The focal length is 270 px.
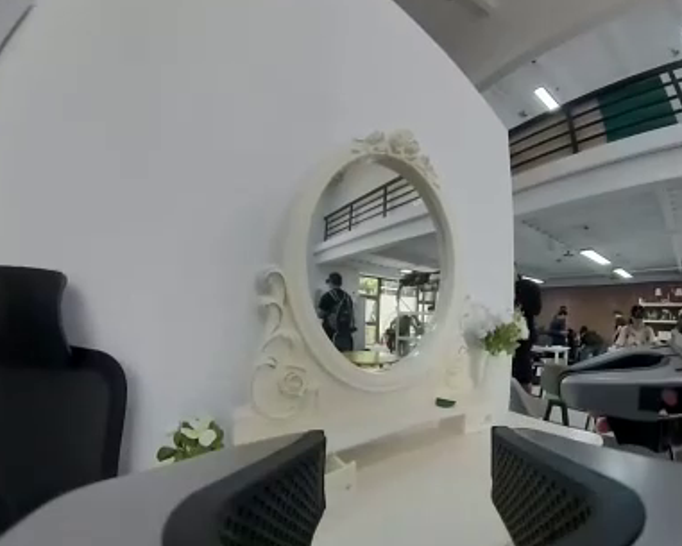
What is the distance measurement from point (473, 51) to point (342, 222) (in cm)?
506.7

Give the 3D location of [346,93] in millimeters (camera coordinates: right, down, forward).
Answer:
(-4, -510, 709)

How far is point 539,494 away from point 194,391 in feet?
1.99

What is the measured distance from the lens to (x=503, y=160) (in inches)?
42.46

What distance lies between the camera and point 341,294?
65.8 centimetres

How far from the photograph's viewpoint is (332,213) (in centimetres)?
66.9

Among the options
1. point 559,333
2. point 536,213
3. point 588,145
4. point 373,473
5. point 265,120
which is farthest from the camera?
point 559,333

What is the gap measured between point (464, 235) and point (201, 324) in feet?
2.60

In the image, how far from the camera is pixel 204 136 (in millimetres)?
571

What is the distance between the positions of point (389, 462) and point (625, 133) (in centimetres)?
365.5

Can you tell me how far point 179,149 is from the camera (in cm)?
54.8

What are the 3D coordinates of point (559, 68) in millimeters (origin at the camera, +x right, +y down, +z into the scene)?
(3363, -3564, 2967)

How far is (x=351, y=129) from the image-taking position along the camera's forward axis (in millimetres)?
702

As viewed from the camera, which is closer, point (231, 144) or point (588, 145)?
point (231, 144)

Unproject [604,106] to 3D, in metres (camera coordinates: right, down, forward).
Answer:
(2.828, -2.027, 1.892)

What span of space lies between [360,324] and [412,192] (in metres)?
0.44

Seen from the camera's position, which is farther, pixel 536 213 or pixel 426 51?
pixel 536 213

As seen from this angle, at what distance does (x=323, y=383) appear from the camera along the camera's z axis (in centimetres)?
58.6

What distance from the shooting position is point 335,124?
683 mm

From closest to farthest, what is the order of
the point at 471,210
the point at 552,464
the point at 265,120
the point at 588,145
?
1. the point at 552,464
2. the point at 265,120
3. the point at 471,210
4. the point at 588,145

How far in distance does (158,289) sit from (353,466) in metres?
0.49

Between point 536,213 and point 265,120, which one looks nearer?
point 265,120

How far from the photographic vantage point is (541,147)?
2.74 metres
